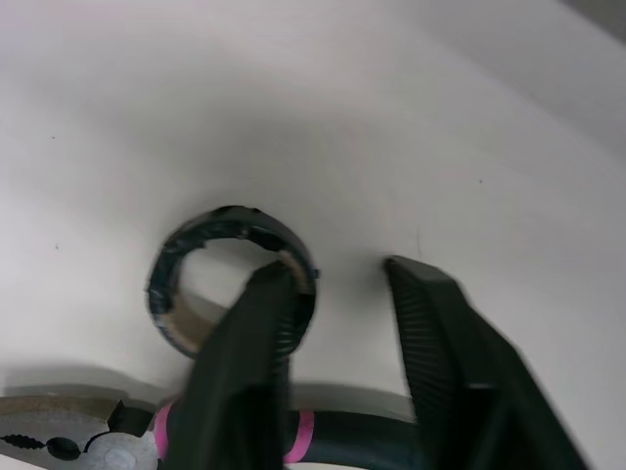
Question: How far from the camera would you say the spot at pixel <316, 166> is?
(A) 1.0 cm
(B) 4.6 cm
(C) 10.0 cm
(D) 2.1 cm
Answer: (C)

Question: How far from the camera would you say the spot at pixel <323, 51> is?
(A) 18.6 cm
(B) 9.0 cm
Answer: (B)

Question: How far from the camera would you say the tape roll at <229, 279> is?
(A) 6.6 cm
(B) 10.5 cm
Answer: (B)

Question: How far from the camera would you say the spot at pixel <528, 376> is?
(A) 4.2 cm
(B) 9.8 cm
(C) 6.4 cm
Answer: (C)

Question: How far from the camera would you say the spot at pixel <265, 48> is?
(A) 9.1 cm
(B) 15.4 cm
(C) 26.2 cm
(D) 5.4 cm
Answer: (A)

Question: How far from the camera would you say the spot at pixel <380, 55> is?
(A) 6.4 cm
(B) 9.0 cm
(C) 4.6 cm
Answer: (B)

